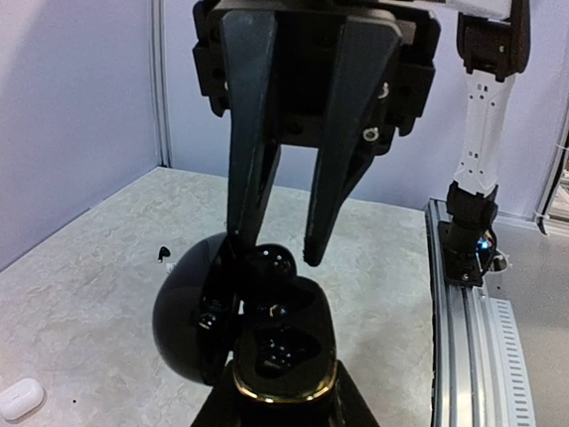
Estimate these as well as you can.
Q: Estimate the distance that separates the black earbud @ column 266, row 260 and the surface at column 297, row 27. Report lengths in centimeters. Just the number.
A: 8.1
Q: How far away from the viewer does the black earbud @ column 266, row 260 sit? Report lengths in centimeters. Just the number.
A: 9.1
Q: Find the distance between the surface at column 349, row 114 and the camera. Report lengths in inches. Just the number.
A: 3.6
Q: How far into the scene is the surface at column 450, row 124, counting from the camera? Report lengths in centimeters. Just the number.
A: 66.9
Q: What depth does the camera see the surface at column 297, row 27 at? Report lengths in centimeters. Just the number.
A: 10.7
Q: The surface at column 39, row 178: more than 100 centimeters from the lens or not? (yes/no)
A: no
